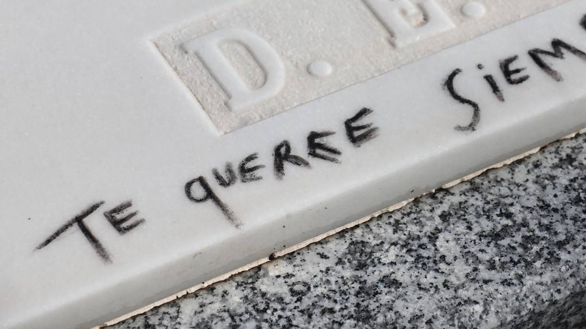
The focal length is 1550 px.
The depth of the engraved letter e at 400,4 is 80 centimetres.
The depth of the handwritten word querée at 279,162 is 74 centimetres.
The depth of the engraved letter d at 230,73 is 77 centimetres.
